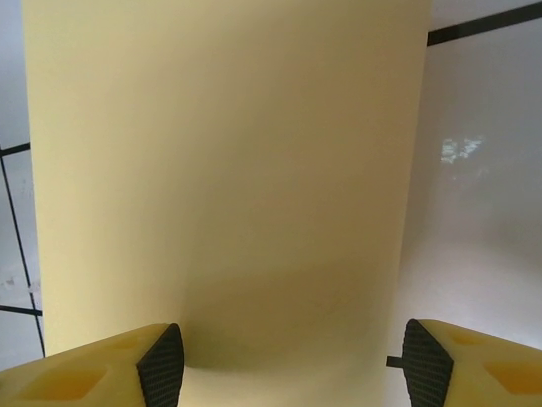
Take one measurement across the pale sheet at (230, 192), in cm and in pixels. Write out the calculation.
True span ~ 8.8 cm
Edges: (35, 192), (407, 192)
Apparent span = 407 - 35 = 372 px
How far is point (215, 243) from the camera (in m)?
0.089
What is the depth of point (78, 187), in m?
0.093
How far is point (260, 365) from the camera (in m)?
0.094
